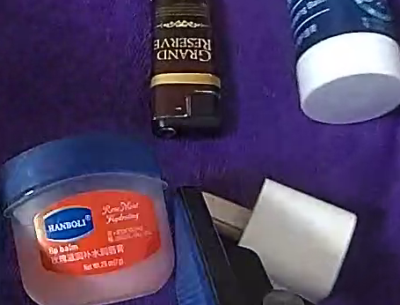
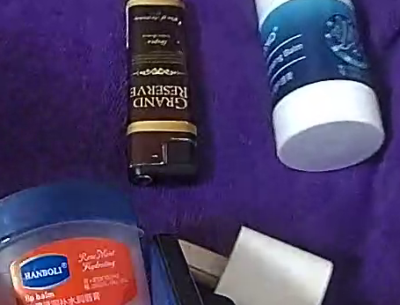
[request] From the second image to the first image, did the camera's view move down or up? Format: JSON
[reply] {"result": "down"}
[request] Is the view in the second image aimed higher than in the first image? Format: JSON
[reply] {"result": "yes"}
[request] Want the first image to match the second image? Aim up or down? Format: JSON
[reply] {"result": "up"}
